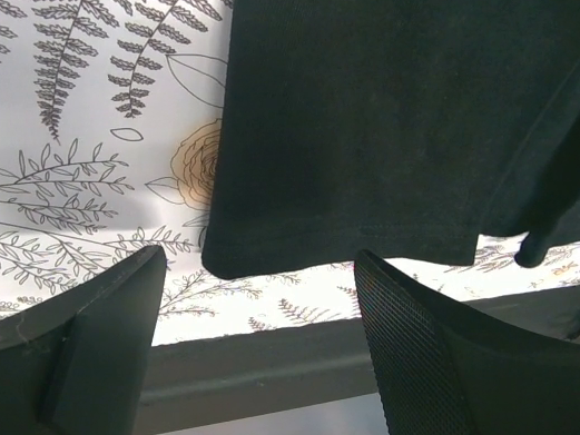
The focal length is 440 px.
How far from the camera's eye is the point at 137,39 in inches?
4.24

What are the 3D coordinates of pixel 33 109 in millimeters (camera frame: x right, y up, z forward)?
(-70, 29, 113)

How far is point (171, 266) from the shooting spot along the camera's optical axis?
0.580 ft

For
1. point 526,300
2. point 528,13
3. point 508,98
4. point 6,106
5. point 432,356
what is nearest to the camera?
point 432,356

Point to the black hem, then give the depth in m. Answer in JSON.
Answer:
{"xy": [346, 245], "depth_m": 0.185}

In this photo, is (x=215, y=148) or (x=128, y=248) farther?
(x=128, y=248)

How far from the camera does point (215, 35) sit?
11.3cm

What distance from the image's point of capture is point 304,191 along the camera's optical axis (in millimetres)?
157

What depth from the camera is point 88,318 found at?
0.286 feet

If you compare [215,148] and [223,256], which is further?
[223,256]

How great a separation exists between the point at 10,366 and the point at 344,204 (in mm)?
126

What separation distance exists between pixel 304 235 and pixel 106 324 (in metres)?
0.09

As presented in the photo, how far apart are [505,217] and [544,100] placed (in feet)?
0.20

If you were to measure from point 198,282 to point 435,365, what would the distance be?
0.12 metres

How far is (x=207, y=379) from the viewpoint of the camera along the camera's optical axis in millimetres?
263

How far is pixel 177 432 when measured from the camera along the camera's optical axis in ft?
1.03

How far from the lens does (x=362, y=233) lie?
18.3 centimetres

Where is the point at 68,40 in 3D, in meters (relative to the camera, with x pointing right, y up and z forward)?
(-0.055, 0.044, 0.103)
